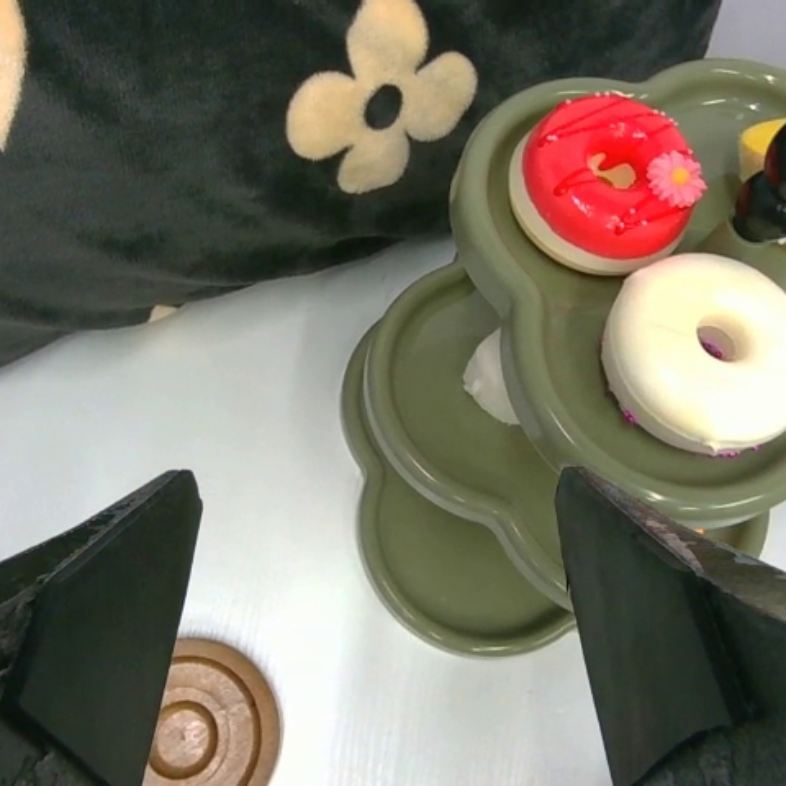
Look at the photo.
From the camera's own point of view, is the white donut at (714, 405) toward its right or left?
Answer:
right
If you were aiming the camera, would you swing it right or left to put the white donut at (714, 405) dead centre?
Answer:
right
